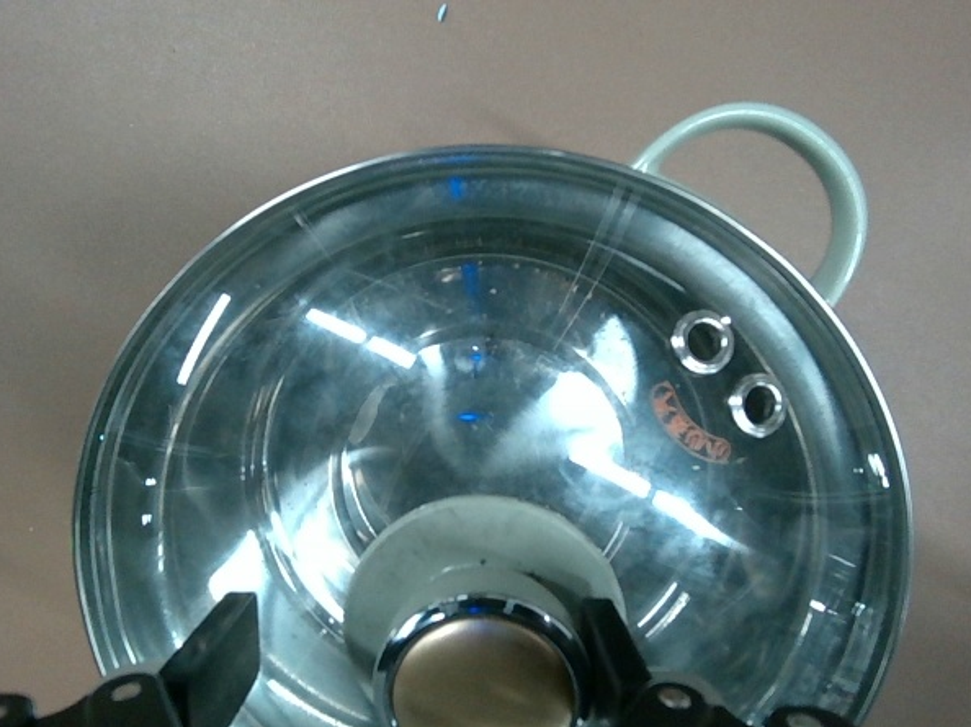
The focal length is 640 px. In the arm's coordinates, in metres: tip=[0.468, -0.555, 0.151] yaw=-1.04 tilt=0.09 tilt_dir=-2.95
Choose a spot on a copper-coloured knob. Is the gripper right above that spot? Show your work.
Copper-coloured knob: at (484, 700)
Going straight down, the gripper lands at: (419, 638)
Gap right in the picture ≈ 0.017 m
Gap up in the picture ≈ 0.005 m (measured parallel to the ground, though from here the point appears below the landing spot)
Picture right, in the arm's axes = (cos(yaw), sin(yaw)) = (cos(-1.04), sin(-1.04)) = (0.506, -0.862)
Picture up, in the arm's axes = (-sin(yaw), cos(yaw)) = (0.862, 0.506)
Move = gap right × picture right + gap up × picture up = 0.017 × (0.506, -0.862) + 0.005 × (0.862, 0.506) = (0.013, -0.012) m
New position = tip + move = (0.468, -0.555) + (0.013, -0.012) = (0.481, -0.567) m
Length of the move = √(0.013² + (-0.012)²) = 0.018 m
Lined up (within 0.02 m)? 0.018 < 0.02, so yes
